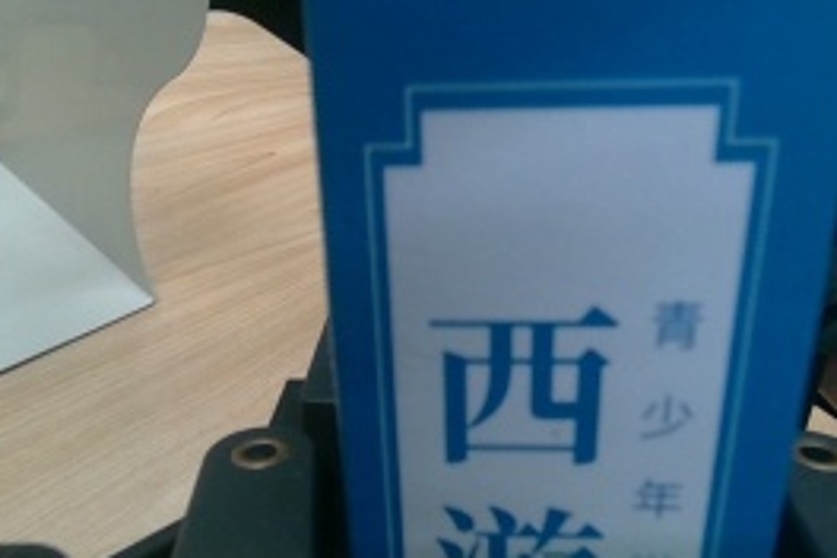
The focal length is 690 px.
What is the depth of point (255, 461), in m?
0.08
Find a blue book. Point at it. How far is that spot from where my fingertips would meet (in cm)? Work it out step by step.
Where the fingertips would meet: pixel (481, 350), depth ≈ 11.4 cm
Blue book: pixel (588, 80), depth ≈ 4.7 cm
Ahead = object depth − fingertip depth = 4.7 − 11.4 = -6.7 cm
Right of the fingertips ≈ 0.2 cm
Down from the fingertips ≈ -2.3 cm
Straight-line distance = √(ahead² + right² + down²) = √((-6.7)² + 0.2² + (-2.3)²) = 7.1 cm
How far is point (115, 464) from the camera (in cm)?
24.8
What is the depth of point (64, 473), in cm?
23.9
